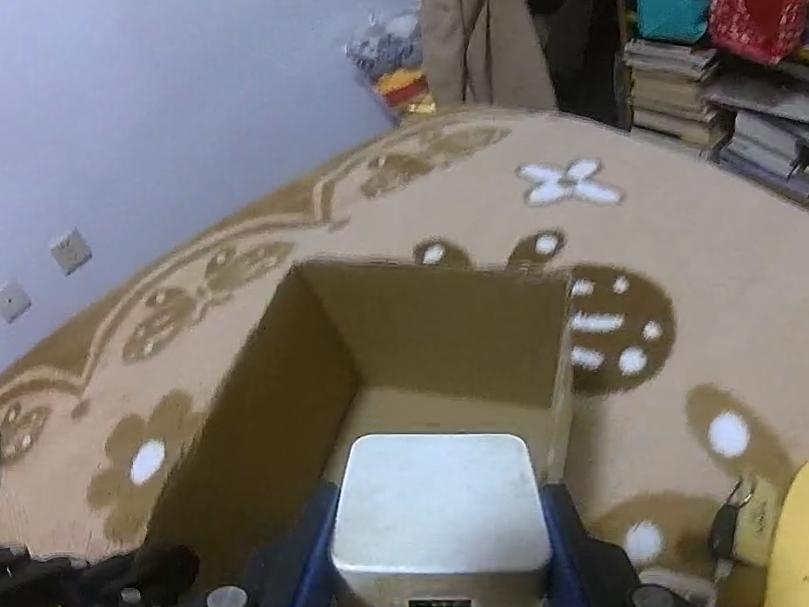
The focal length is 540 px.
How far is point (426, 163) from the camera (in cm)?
56.4
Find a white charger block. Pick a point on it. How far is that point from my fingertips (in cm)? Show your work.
Where the fingertips would meet: pixel (441, 509), depth ≈ 12.9 cm
White charger block: pixel (442, 545), depth ≈ 10.0 cm
Ahead = object depth - fingertip depth = 10.0 - 12.9 = -2.9 cm
Right of the fingertips ≈ 0.0 cm
Down from the fingertips ≈ -0.1 cm
Distance = sqrt(ahead^2 + right^2 + down^2) = sqrt((-2.9)^2 + 0.0^2 + (-0.1)^2) = 2.9 cm
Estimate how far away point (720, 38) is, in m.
0.745
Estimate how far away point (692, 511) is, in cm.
25.3
